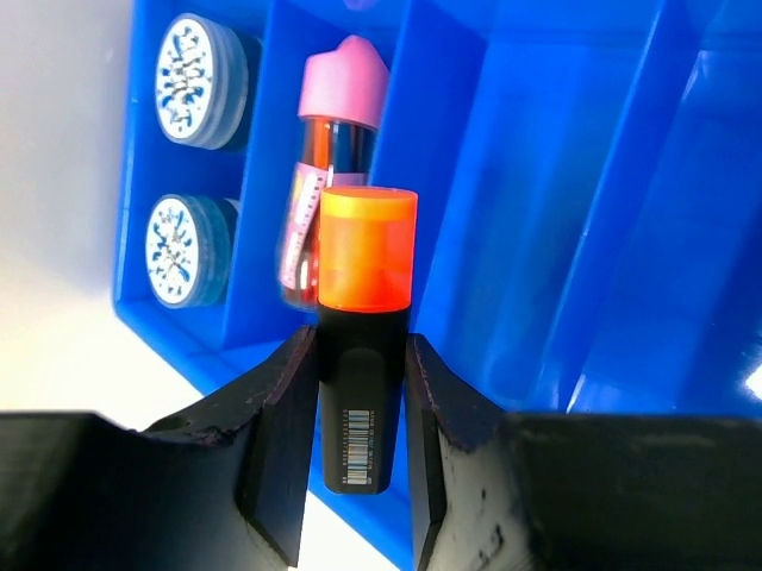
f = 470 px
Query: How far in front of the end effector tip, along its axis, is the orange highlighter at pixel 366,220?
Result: 0.8 centimetres
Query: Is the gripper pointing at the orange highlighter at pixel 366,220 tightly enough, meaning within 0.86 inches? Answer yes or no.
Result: No
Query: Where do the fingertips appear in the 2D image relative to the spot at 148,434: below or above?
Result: Above
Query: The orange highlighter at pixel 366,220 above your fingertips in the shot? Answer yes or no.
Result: Yes
